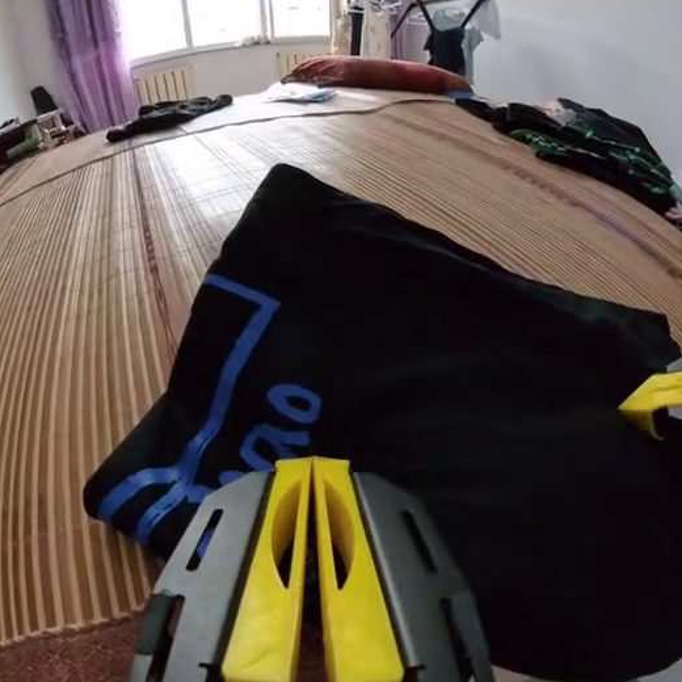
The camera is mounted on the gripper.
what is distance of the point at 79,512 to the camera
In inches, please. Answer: 7.4 inches.
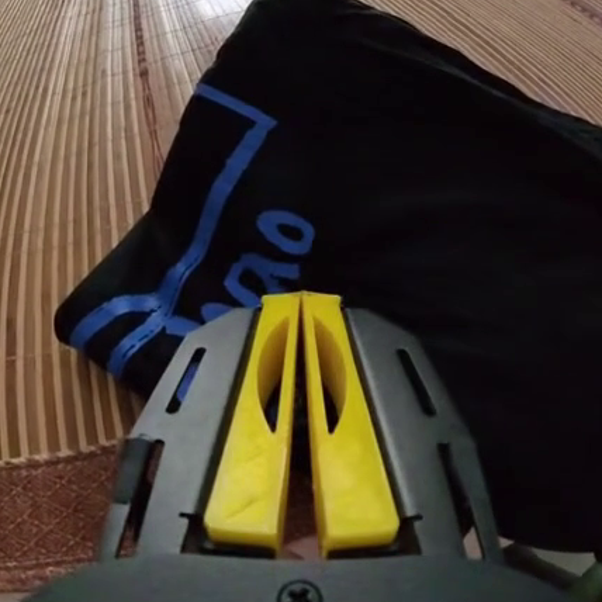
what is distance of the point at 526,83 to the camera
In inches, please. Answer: 14.2 inches.
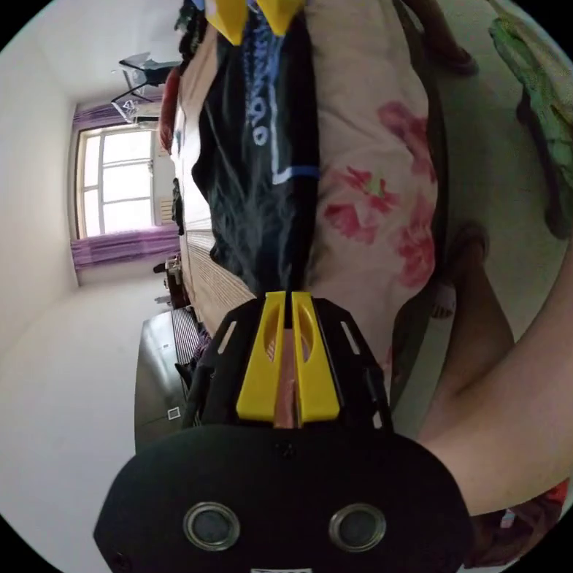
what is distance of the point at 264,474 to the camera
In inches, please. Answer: 1.5 inches.
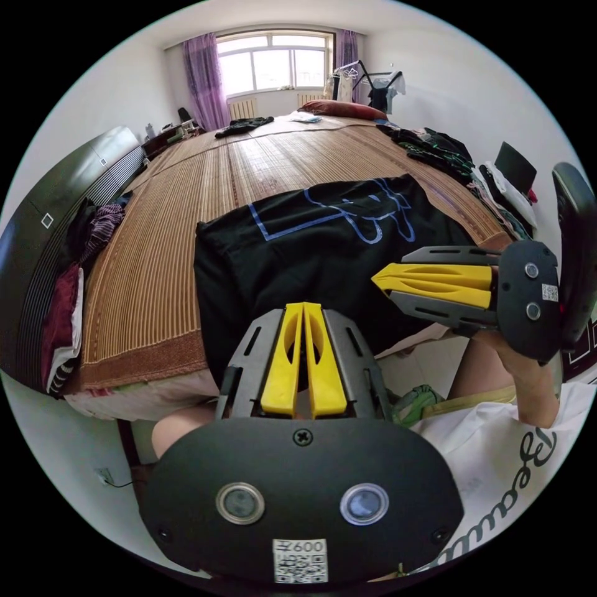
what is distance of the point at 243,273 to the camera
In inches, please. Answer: 12.1 inches.
